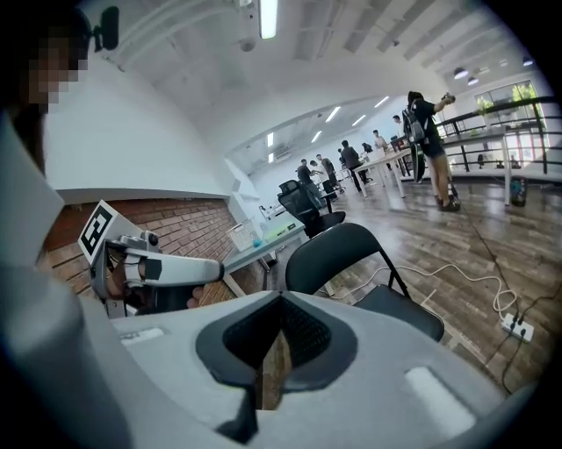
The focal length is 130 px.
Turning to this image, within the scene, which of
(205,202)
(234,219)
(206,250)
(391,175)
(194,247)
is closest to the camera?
(194,247)

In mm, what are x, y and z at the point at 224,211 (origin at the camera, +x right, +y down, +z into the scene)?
(-884, -201, 1875)

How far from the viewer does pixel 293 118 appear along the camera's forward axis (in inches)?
80.32

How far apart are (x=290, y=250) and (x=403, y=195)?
2.435m

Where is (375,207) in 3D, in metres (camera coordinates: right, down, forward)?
(1.820, -0.353, 2.304)

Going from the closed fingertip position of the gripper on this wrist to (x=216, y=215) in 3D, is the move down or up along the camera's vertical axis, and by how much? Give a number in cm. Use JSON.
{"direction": "up", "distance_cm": 17.7}

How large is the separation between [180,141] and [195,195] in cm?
72.7

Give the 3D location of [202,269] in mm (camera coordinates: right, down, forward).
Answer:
(-78, 43, 112)

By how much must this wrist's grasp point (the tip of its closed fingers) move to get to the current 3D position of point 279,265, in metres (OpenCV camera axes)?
(-0.058, 0.632, 2.089)

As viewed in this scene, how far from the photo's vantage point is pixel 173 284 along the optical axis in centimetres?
9.5

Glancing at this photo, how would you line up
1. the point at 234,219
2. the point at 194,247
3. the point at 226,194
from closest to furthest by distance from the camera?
the point at 194,247, the point at 226,194, the point at 234,219

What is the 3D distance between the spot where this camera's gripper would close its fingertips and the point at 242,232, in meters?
1.027

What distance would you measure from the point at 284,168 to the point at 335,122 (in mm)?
2979

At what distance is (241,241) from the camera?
3.585 ft

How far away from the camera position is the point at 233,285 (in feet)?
3.347

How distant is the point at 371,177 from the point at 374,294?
210.10 inches

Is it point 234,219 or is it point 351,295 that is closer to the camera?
point 351,295

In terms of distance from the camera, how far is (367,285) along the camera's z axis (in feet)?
3.277

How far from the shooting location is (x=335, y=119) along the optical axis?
4481mm

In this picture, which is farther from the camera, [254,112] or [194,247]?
[254,112]

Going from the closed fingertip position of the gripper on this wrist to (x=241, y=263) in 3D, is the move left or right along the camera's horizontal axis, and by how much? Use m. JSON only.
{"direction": "left", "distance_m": 0.312}

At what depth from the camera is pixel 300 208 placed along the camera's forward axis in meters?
1.893

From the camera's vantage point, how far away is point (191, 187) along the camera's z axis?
3.378ft

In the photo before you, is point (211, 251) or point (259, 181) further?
point (259, 181)

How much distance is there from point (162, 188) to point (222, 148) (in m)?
1.764

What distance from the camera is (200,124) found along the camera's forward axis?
183.3cm

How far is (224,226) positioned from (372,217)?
2.322m
